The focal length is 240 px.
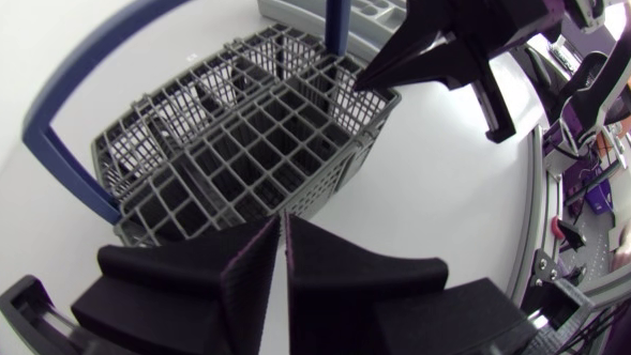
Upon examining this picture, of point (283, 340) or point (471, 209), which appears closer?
point (283, 340)

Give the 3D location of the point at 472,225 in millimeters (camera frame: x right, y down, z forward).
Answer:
(206, 66, 266)

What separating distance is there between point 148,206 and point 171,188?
0.021 m

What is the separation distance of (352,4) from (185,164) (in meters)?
0.538

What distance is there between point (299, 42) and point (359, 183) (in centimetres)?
16.5

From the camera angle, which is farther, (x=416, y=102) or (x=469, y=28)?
(x=416, y=102)

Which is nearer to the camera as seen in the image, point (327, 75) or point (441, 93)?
point (327, 75)

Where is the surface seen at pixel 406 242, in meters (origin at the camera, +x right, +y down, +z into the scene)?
(0.102, 0.073, 0.251)

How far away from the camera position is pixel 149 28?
0.390 metres

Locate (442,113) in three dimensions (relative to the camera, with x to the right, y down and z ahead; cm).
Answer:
(20.7, -9.7, 34.2)

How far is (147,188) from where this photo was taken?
135mm

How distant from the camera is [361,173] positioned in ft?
0.924

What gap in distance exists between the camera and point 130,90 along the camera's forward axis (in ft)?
1.000

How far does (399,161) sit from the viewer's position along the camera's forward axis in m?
0.294

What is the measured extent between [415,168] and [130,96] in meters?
0.448

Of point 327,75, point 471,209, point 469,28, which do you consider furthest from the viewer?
point 471,209

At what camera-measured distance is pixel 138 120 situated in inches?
5.84

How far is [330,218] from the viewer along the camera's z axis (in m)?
0.255

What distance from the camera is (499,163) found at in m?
0.316

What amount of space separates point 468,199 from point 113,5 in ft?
2.556

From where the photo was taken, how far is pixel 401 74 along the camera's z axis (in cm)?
14.4

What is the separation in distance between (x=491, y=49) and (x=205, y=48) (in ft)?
1.402

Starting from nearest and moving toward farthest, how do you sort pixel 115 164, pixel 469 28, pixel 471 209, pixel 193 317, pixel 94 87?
pixel 193 317 < pixel 469 28 < pixel 115 164 < pixel 471 209 < pixel 94 87
